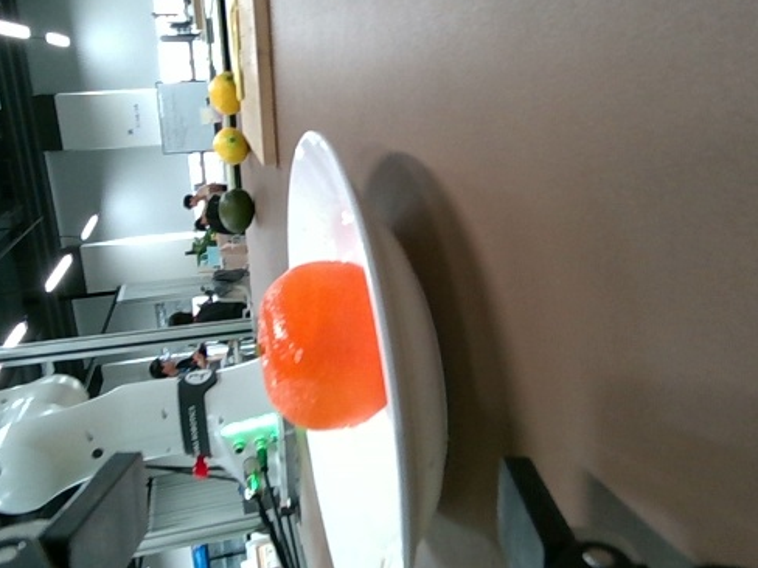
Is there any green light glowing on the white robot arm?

Yes, there is.

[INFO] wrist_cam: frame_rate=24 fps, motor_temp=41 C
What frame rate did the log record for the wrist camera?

The log recorded a frame rate of 24 fps.

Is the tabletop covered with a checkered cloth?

No, it's plain.

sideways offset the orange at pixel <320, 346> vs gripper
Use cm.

Left: 0.7 cm.

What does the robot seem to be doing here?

It seems to be handling a round orange item at a white dish on the table.

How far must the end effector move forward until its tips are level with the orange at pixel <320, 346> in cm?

~8.0 cm.

